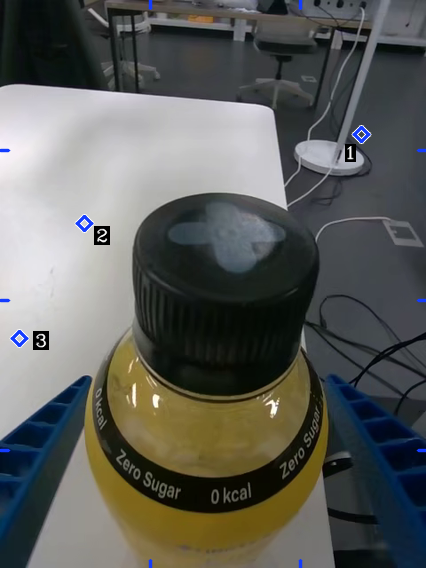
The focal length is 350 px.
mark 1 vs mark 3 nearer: mark 3
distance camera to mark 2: 0.410 meters
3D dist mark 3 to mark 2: 0.170 meters
